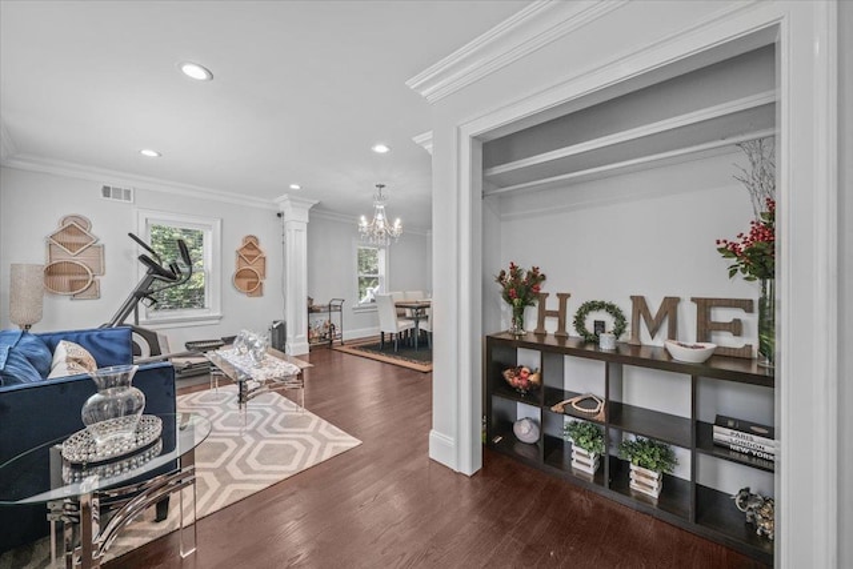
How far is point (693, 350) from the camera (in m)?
1.614
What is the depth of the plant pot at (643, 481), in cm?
178.5
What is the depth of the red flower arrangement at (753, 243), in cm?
147.0
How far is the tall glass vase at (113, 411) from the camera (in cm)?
136.6
